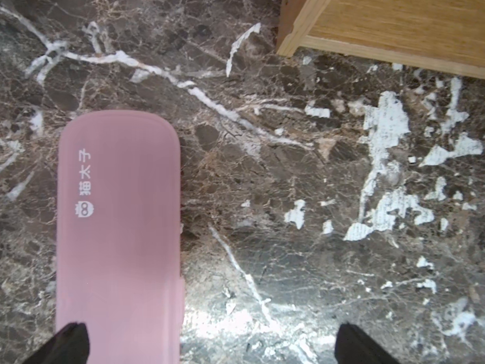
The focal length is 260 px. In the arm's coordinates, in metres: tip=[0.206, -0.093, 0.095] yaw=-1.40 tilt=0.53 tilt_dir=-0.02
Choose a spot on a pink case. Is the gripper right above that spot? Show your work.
Pink case: pixel (121, 292)
Where the gripper would land: (197, 272)
Offset right in the picture ≈ -0.047 m
Offset up in the picture ≈ -0.006 m
Picture right, in the arm's axes = (cos(yaw), sin(yaw)) = (cos(-1.40), sin(-1.40)) = (0.170, -0.985)
Picture up, in the arm's axes = (-sin(yaw), cos(yaw)) = (0.985, 0.170)
Move = offset right * picture right + offset up * picture up = -0.047 * (0.170, -0.985) + (-0.006) * (0.985, 0.170) = (-0.014, 0.045) m
Goal = tip + move = (0.206, -0.093) + (-0.014, 0.045) = (0.192, -0.048) m
Length of the move = sqrt((-0.014)^2 + 0.045^2) = 0.047 m
Lined up (within 0.02 m)? 0.047 >= 0.02, so no
